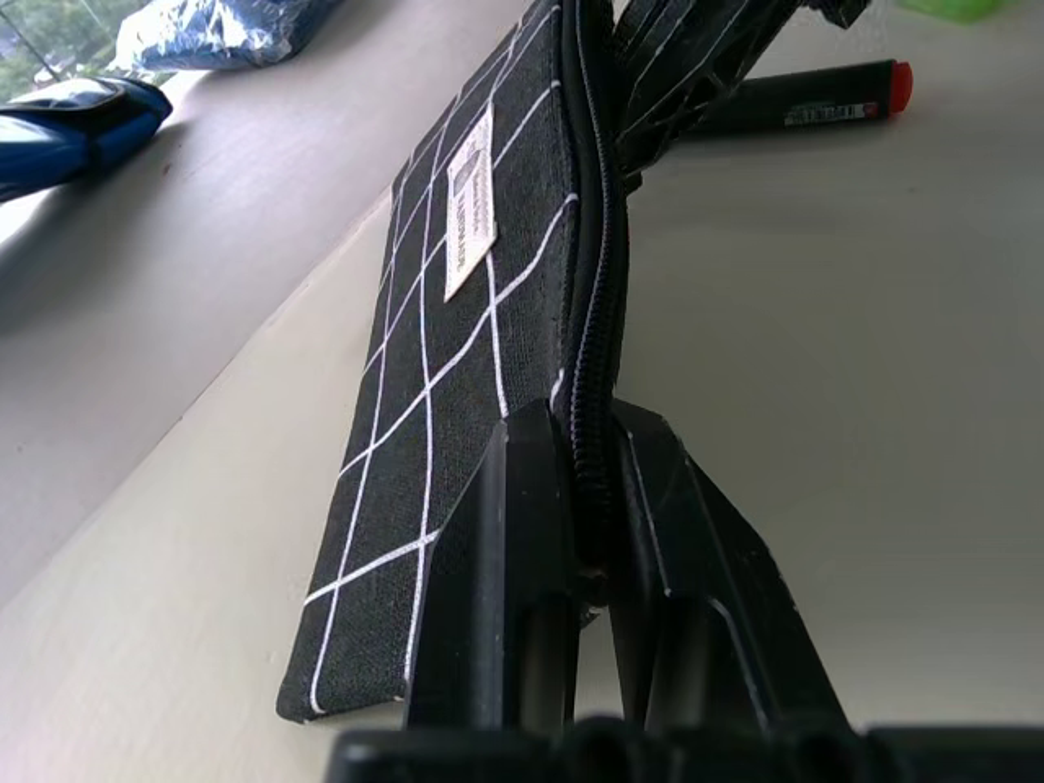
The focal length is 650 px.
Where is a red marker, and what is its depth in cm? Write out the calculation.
Location: (782, 115)
Endpoints: (795, 74), (801, 128)
Apparent span = √((801 − 795)² + (128 − 74)²) = 54 px
Actual span ≈ 1.7 cm
Distance = focal length × actual span / apparent span = 650 × 1.7 / 54 = 20.5 cm
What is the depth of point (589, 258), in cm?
10.3
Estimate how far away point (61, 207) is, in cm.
39.5
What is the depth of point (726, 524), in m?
0.069
